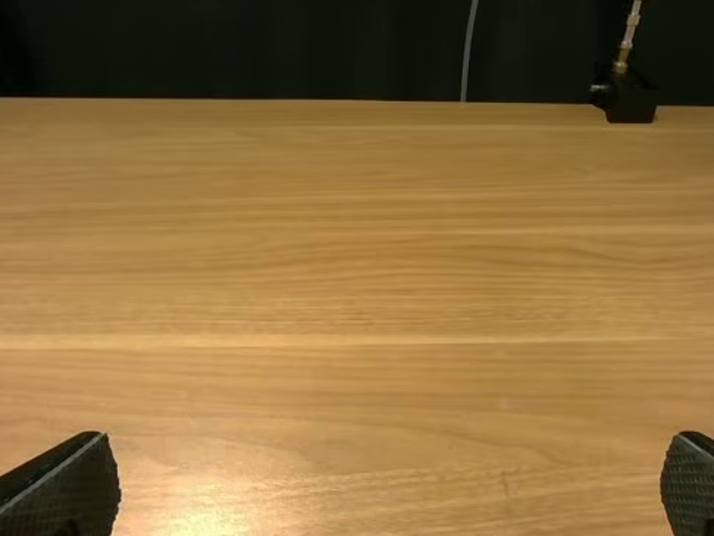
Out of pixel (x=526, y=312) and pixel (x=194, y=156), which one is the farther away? Pixel (x=194, y=156).
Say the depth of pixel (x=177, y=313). 334mm.
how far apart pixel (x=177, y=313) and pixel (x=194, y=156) 202mm.
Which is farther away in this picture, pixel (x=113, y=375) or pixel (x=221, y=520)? Pixel (x=113, y=375).
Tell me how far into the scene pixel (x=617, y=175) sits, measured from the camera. 468mm.
